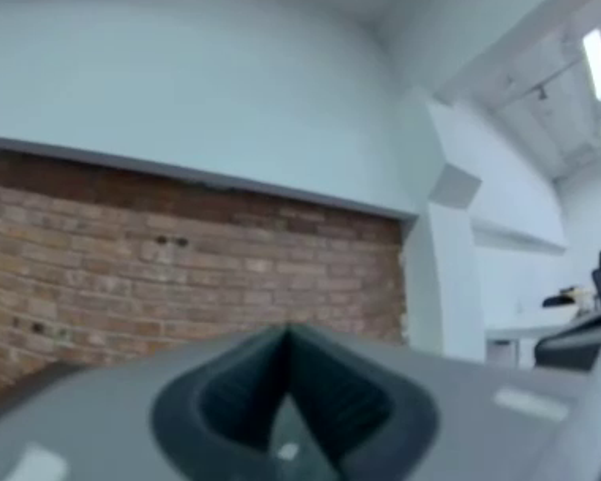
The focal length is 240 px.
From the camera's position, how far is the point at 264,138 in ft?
2.797

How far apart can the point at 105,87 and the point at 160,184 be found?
43.8 cm

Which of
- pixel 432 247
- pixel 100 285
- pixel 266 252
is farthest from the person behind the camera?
pixel 432 247

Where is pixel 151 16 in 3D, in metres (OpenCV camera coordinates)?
(-0.718, -1.068, 0.713)

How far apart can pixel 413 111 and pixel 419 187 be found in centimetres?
45.2

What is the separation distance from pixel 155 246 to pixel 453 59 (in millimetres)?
1802

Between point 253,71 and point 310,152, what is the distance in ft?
1.561

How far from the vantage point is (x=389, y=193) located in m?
1.097

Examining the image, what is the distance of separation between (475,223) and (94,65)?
2.305 metres

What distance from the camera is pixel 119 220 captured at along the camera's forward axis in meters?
0.686

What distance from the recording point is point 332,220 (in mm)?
1076

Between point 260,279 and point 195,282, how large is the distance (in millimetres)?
233

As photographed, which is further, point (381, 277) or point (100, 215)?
point (381, 277)

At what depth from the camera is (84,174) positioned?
2.111 feet

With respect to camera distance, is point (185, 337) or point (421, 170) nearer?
point (185, 337)

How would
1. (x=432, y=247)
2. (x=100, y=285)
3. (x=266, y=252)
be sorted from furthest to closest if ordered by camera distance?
(x=432, y=247) > (x=266, y=252) > (x=100, y=285)

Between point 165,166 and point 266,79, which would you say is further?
point 266,79

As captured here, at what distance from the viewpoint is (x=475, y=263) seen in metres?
1.202

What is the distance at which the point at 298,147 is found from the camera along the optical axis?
91.1 cm

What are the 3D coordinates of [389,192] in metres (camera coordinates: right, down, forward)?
(0.434, -0.225, 1.100)

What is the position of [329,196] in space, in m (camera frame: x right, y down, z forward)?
(0.120, -0.175, 0.948)

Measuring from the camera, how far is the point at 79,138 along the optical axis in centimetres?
54.3

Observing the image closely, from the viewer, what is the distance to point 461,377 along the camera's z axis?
0.193 feet
